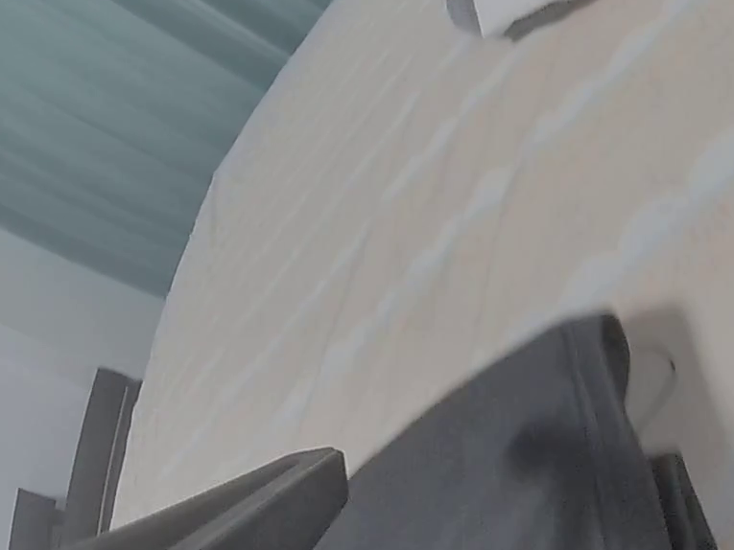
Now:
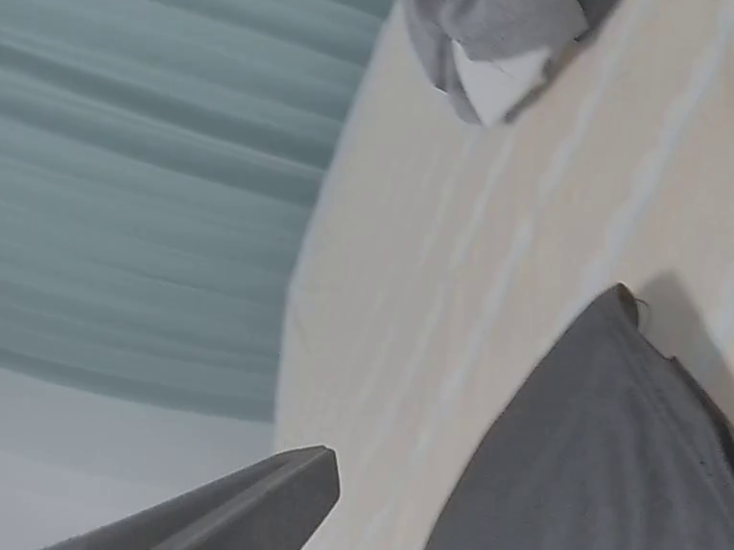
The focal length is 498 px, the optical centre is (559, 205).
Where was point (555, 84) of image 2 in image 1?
[594, 2]
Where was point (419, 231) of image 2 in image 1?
[362, 146]
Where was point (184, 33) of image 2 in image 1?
out of view
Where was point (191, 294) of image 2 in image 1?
[122, 149]
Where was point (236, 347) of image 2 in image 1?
[155, 216]
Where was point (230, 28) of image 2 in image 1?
out of view
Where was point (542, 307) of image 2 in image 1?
[492, 303]
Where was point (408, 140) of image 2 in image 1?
[384, 40]
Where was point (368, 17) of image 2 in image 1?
out of view
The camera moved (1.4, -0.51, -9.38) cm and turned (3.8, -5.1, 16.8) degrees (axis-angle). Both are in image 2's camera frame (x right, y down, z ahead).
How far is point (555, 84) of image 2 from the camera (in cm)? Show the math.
Same point in image 1: (594, 2)
Lens distortion: too large to triangulate
Depth by eye ≈ 33.0 cm
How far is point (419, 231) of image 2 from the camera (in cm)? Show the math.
Same point in image 1: (362, 146)
Lens distortion: too large to triangulate
Depth by eye ≈ 49.5 cm
